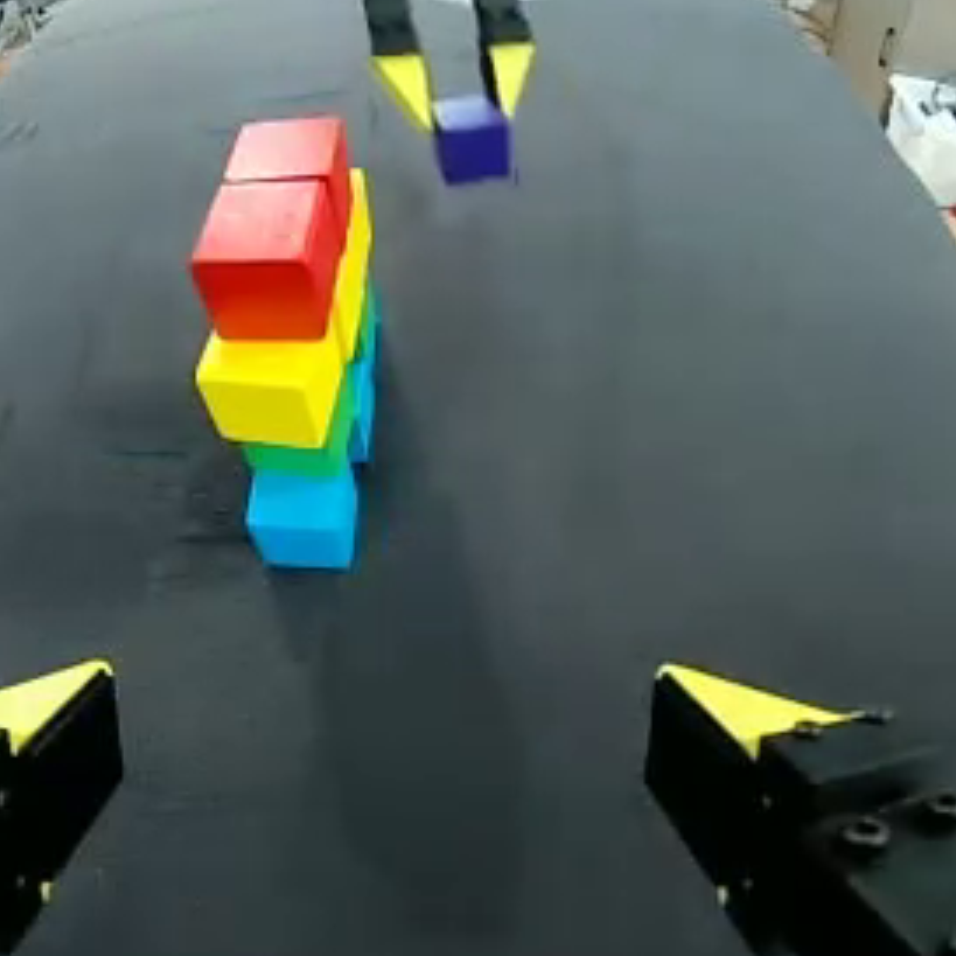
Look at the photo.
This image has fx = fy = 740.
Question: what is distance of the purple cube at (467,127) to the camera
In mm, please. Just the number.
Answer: 308

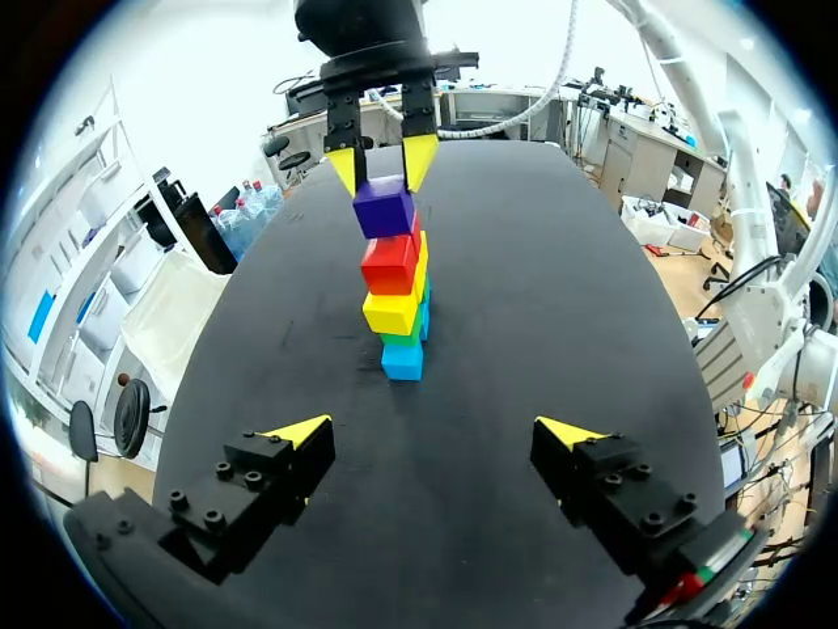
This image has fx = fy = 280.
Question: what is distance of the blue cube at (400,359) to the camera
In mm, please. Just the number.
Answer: 230

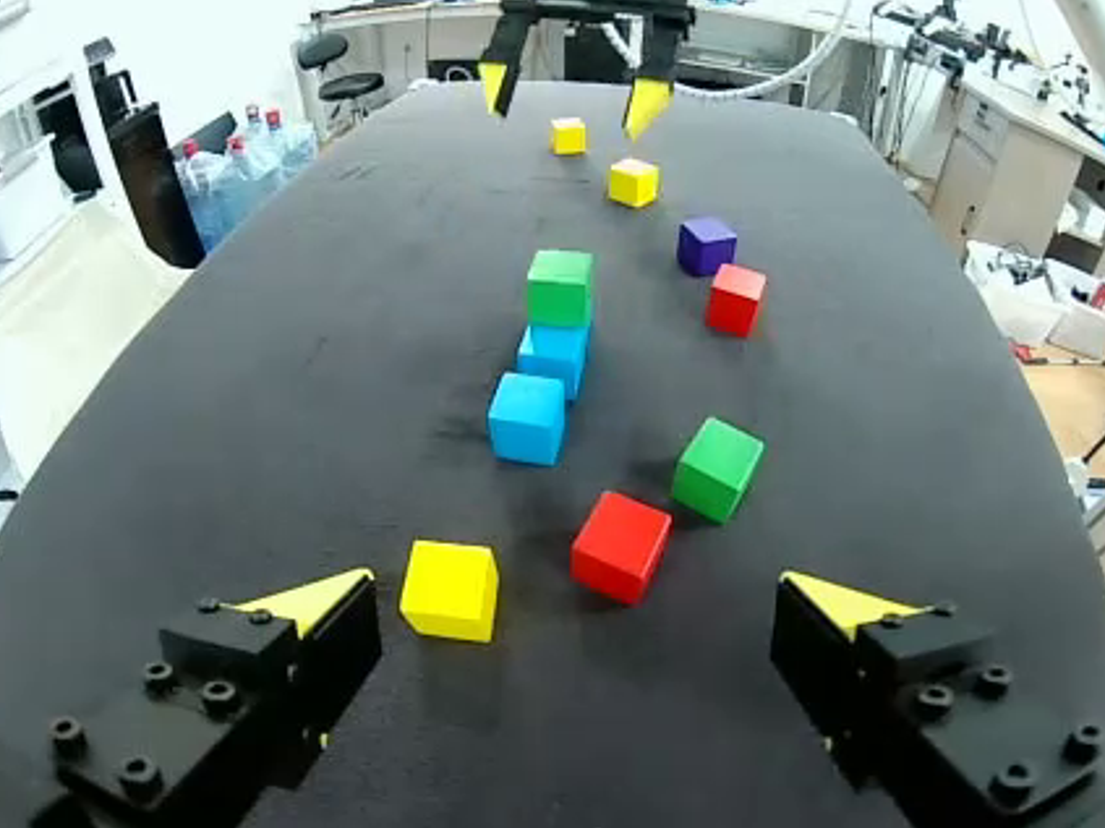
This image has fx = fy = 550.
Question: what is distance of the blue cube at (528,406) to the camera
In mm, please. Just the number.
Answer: 254

